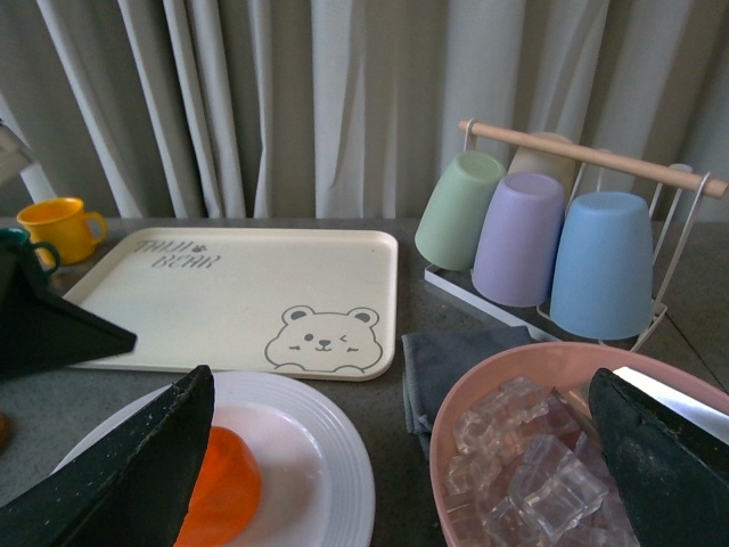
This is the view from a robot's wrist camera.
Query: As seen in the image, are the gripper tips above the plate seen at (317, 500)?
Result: Yes.
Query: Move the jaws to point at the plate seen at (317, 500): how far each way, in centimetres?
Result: To face the plate seen at (317, 500) head-on, the hand should translate 4.0 cm to the left and 21.2 cm down.
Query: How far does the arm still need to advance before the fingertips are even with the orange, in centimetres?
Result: In the pointing direction, the distance still to close between the jaws and the orange is 9.4 cm.
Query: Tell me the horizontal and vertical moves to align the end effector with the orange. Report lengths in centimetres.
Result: To aim the arm at the orange, jog it 9.2 cm to the left and 17.8 cm down.
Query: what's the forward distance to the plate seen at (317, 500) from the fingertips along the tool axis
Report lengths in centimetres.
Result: Ignoring sideways offset, the plate seen at (317, 500) is ahead of the fingertips along the gripper's axis by 11.2 cm.
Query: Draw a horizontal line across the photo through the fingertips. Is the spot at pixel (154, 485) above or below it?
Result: In the photo, the spot at pixel (154, 485) is below the fingertips.
